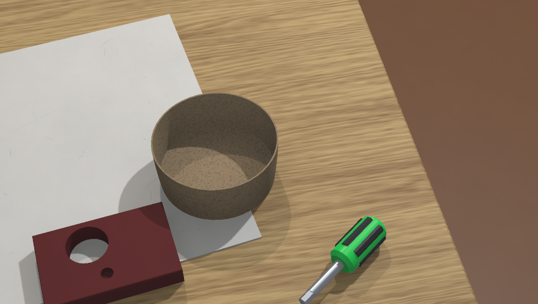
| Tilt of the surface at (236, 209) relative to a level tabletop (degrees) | 85° |
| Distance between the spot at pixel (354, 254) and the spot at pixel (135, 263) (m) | 0.162 m |
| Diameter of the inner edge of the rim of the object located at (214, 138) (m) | 0.098 m |
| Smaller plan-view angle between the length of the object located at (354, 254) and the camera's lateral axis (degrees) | 49° |
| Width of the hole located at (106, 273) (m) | 0.010 m |
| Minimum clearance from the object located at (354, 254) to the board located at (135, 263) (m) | 0.088 m |
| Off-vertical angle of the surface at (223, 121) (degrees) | 5° |
